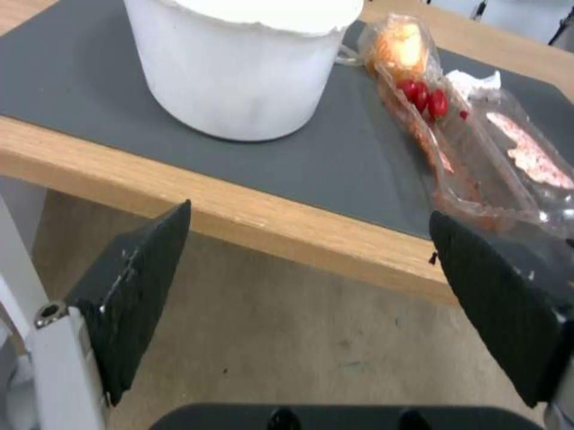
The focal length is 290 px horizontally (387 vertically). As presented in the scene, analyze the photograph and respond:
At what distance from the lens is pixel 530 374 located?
7.5cm

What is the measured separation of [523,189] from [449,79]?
17.0 centimetres

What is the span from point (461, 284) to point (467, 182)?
238 millimetres

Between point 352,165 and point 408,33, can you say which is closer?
point 352,165

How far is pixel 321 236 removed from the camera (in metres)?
0.229

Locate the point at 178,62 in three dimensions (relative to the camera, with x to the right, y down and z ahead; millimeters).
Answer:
(-82, -87, 219)

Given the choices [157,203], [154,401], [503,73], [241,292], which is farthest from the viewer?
[241,292]

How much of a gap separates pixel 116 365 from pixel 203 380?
857 mm

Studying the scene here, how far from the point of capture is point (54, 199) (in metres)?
1.056

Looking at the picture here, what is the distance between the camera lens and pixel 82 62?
0.281 metres

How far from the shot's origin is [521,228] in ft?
0.881

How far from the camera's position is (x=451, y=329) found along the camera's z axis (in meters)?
1.122

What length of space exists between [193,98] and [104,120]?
3.22 inches

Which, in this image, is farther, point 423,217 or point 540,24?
point 540,24

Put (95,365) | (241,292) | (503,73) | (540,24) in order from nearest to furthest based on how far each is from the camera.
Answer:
(95,365), (503,73), (241,292), (540,24)

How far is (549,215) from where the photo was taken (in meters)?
0.275

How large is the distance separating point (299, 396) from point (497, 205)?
29.46 inches

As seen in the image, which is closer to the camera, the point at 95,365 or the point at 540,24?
the point at 95,365

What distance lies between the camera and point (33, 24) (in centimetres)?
29.7

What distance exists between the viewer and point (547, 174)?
311 mm

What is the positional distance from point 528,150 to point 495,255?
33.2 centimetres

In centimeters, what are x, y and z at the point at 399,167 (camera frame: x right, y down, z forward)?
(11.6, -3.7, 29.7)

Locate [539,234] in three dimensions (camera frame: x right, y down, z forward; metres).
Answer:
(0.236, 0.013, 0.268)
